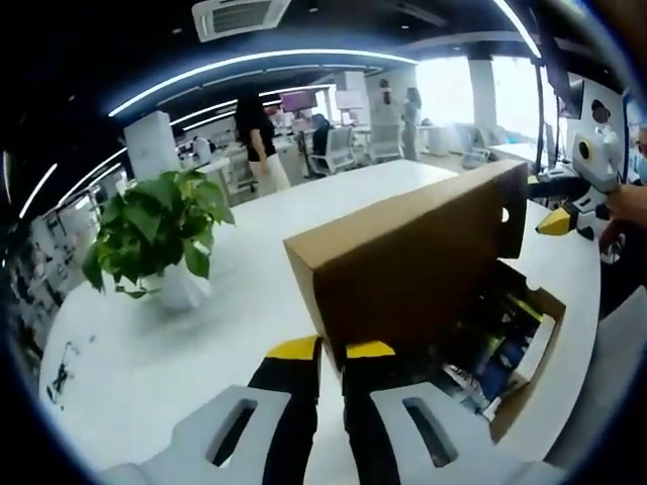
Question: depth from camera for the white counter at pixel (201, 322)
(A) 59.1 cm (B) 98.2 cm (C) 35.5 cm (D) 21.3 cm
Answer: C

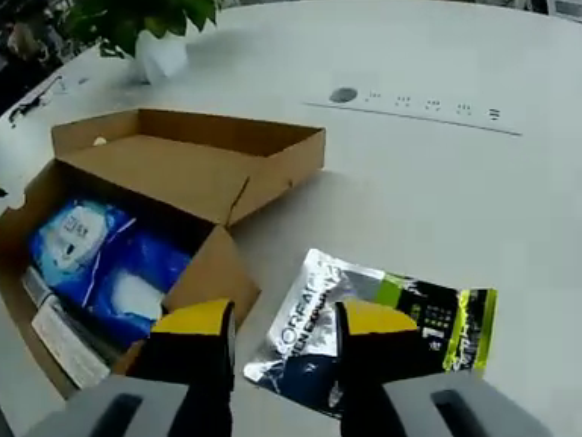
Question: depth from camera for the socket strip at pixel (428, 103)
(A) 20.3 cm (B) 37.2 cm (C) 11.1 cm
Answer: B

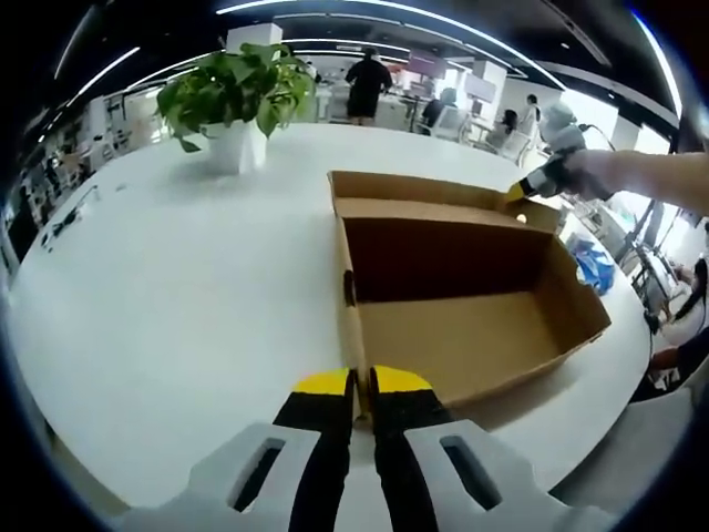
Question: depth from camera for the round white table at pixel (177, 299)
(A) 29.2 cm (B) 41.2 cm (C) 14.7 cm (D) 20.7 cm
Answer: D

